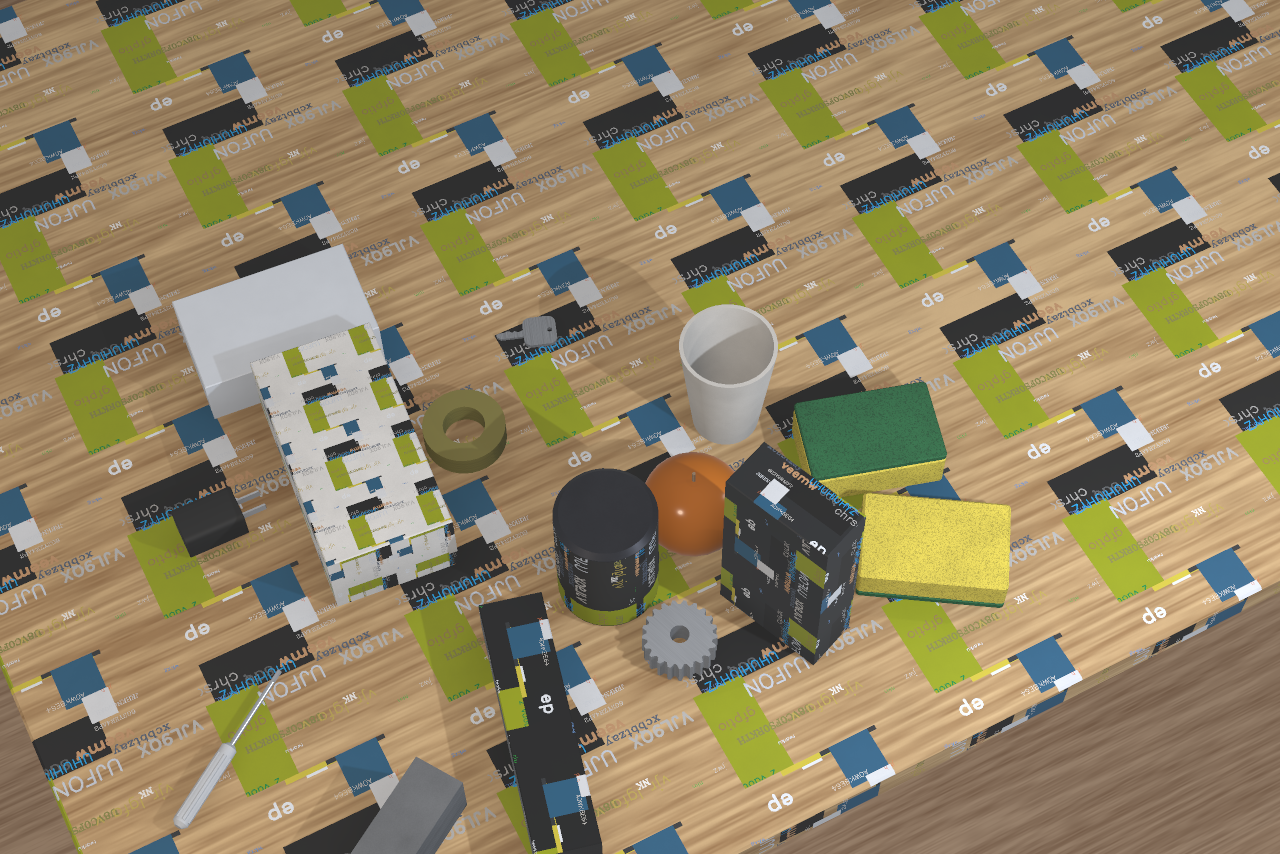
- Give the depth of the surface at x=242, y=315 relative to the camera. (Unit: metres) Reply in plain English.
- 1.78m, roughly.
- From this vantage point, how far off is the can at pixel x=606, y=546 in metres? Reply in plain English.
- It's roughly 1.60m from the lens.
- Depth reading at the surface at x=555, y=404 in metres? Reply in plain English.
- Approximately 1.79m.
- Give me the depth of the surface at x=50, y=244. (Unit: metres) Reply in plain English.
- It's about 1.87m away.
- Where along the depth axis is the cup at pixel x=727, y=359, counting from the camera in metres? Reply in plain English.
- Roughly 1.76m from the viewpoint.
- What's the range from the camera to the key at pixel x=534, y=332 in metres? Reply in plain English.
- It's about 1.82m away.
